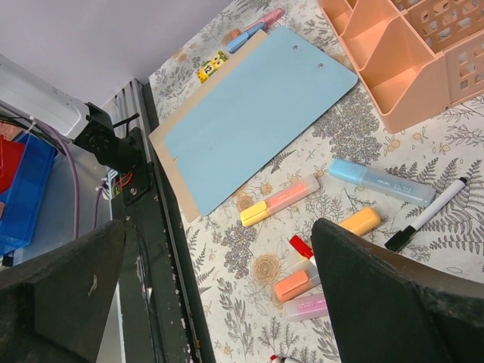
(1) If this photo were mirrored left to right, would the part of the leaf-printed cloth at column 476, row 242 end up on the left half?
(A) yes
(B) no
Solution: (A)
(2) For someone facing the lens head-on, which arm, right or left, would have to reach across their body to touch the rack at column 440, row 71?
(A) right
(B) left
Solution: (A)
